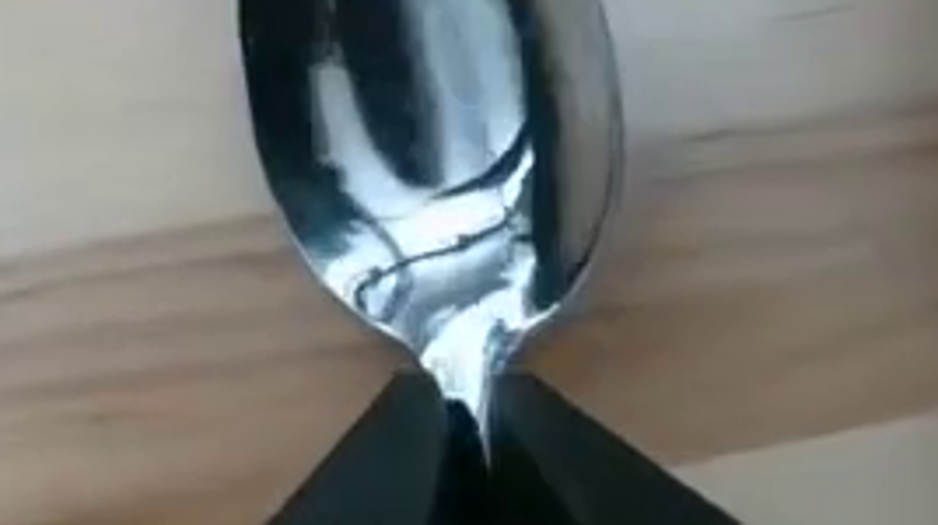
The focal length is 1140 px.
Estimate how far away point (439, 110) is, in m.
0.11
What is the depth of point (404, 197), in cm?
10.9
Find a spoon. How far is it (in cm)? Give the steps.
Pixel: (425, 29)
Opposite edges: (253, 125), (615, 65)
Size in pixels = √((615 − 253)² + (125 − 65)²) = 367 px
Real size ≈ 3.6 cm
Distance from the camera = focal length × real size ÷ size in pixels = 1140 × 3.6 ÷ 367 = 11.2 cm
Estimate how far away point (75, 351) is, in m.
0.13
